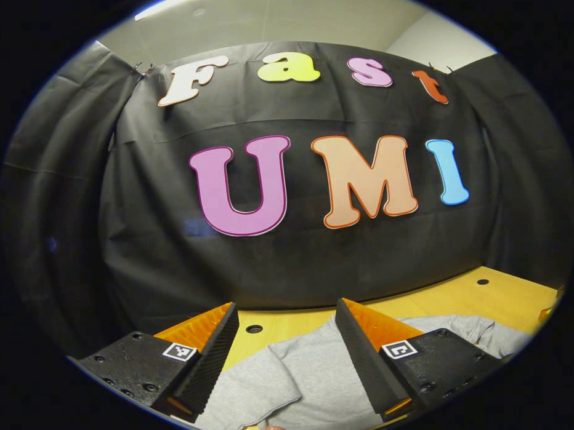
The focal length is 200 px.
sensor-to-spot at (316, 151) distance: 56 cm
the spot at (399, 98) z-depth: 55 cm
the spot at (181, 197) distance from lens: 56 cm
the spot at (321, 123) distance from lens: 57 cm
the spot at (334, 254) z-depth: 57 cm
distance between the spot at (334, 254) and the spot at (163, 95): 98 cm
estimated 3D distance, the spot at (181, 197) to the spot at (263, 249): 32 cm
